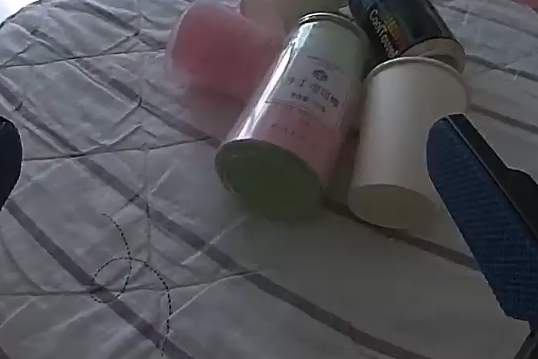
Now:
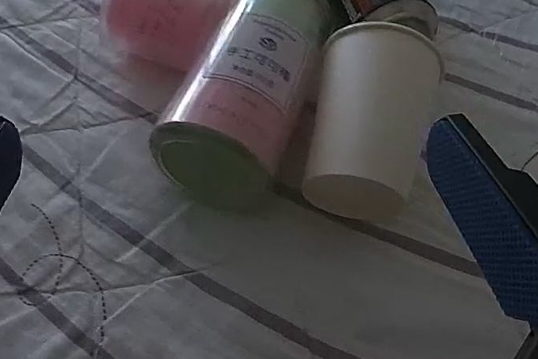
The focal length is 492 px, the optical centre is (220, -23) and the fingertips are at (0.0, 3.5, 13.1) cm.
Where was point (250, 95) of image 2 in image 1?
[307, 118]
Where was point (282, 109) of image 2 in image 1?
[333, 132]
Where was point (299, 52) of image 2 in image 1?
[346, 84]
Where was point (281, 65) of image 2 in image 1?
[331, 94]
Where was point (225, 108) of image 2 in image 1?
[286, 128]
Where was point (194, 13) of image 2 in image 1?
[252, 49]
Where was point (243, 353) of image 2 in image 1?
[294, 342]
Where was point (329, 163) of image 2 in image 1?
[373, 176]
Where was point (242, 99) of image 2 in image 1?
[300, 121]
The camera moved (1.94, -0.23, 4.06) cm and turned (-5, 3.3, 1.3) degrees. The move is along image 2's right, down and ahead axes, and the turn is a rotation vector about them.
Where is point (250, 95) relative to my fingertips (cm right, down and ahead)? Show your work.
Same point in image 1: (307, 118)
Lens distortion: too large to triangulate
Estimated depth ~ 22.7 cm
Right of the camera ~ 1.4 cm
Down from the camera ~ 5.6 cm
From the fingertips = (right, down, depth) - fingertips = (1.4, 5.6, 22.7) - (0.0, 3.5, 13.1) = (1.4, 2.1, 9.6) cm
If I closed now, would that point be between the fingertips? no
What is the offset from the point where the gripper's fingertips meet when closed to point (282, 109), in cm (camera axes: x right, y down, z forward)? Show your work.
Same point in image 1: (333, 132)
Lens distortion: too large to triangulate
Estimated depth ~ 23.1 cm
Right of the camera ~ 3.0 cm
Down from the camera ~ 6.4 cm
From the fingertips = (right, down, depth) - fingertips = (3.0, 6.4, 23.1) - (0.0, 3.5, 13.1) = (3.0, 2.9, 10.0) cm
If I closed now, would that point be between the fingertips? no
